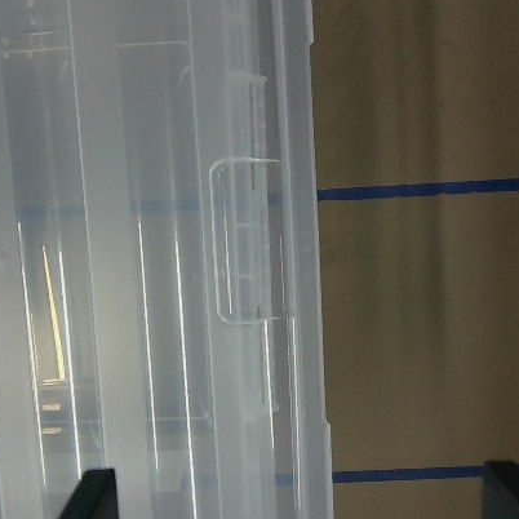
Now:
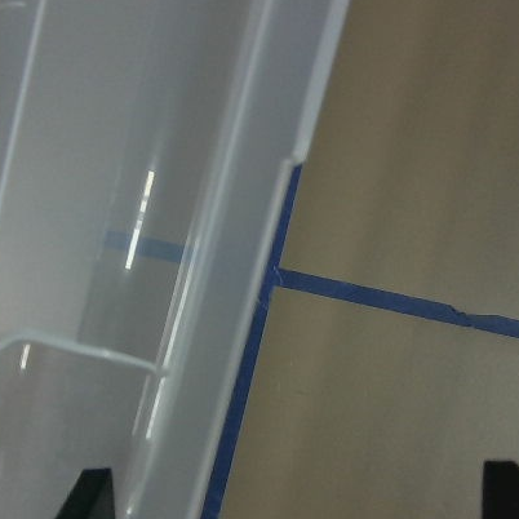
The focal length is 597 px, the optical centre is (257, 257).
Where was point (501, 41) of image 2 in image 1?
out of view
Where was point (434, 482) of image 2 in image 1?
out of view
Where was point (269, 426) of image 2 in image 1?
out of view
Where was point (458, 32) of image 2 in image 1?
out of view
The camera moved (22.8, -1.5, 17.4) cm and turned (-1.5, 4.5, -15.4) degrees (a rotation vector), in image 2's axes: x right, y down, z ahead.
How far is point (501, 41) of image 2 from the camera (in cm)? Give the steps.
Same point in image 1: out of view, so can't triangulate
Depth ≈ 30.7 cm
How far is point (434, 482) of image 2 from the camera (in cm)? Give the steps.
Same point in image 1: out of view, so can't triangulate
Depth ≈ 33.9 cm
